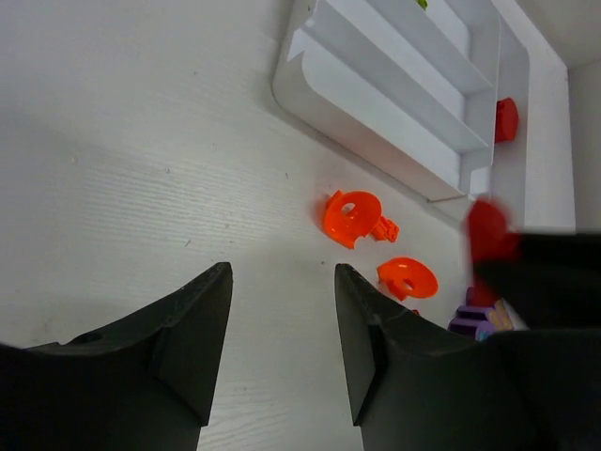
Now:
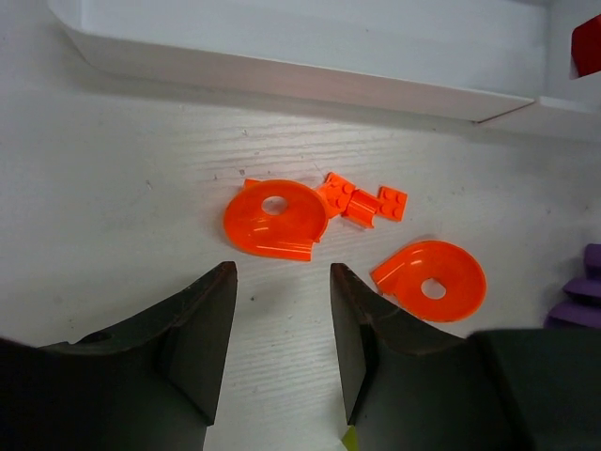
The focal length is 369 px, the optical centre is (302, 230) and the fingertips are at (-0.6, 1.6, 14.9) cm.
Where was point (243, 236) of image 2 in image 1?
[328, 223]
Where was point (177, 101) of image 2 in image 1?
[310, 136]
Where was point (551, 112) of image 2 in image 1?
[470, 204]
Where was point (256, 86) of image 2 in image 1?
[350, 144]
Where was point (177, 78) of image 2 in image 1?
[318, 125]
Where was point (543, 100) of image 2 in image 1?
[469, 195]
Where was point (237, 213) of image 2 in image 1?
[334, 207]
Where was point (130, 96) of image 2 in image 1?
[289, 124]
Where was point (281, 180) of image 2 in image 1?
[359, 193]
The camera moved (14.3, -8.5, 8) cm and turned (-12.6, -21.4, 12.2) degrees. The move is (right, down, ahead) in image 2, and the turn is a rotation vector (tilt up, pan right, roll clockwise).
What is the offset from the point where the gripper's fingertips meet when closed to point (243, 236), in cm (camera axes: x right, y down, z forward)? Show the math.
In image 1: (328, 223)
Lens distortion: small
Without the rotation = (328, 223) rotated by (12.6, 21.4, -12.2) degrees = (468, 112)
Parallax in x = 468 - 243 = 225 px
Pixels from centre = 468 - 302 = 166 px
Depth = (focal length * move right - pixels from centre * move ahead) / parallax = (369 * 14.3 - 166 * 8) / 225 = (5276.7 - 1328) / 225 = 3948.7 / 225 = 17.5 cm
Right of the camera = (x - centre x) * depth / focal length = (243 - 302) * 17.5 / 369 = -2.8 cm
Down from the camera = (y - centre y) * depth / focal length = (236 - 230) * 17.5 / 369 = 0.3 cm
Offset = (right, down, depth) - fingertips = (-2.8, 0.3, 17.5) - (-0.6, 1.6, 14.9) = (-2.2, -1.3, 2.6) cm
Between the fingers? no
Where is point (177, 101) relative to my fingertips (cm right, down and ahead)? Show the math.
In image 1: (310, 136)
Lens distortion: small
Without the rotation = (310, 136) rotated by (12.6, 21.4, -12.2) degrees = (429, 16)
Parallax in x = 429 - 177 = 252 px
Pixels from centre = 429 - 302 = 127 px
Depth = (focal length * move right - pixels from centre * move ahead) / parallax = (369 * 14.3 - 127 * 8) / 252 = (5276.7 - 1016) / 252 = 4260.7 / 252 = 16.9 cm
Right of the camera = (x - centre x) * depth / focal length = (177 - 302) * 16.9 / 369 = -5.7 cm
Down from the camera = (y - centre y) * depth / focal length = (101 - 230) * 16.9 / 369 = -5.9 cm
Offset = (right, down, depth) - fingertips = (-5.7, -5.9, 16.9) - (-0.6, 1.6, 14.9) = (-5.1, -7.5, 2.0) cm
Between the fingers? no
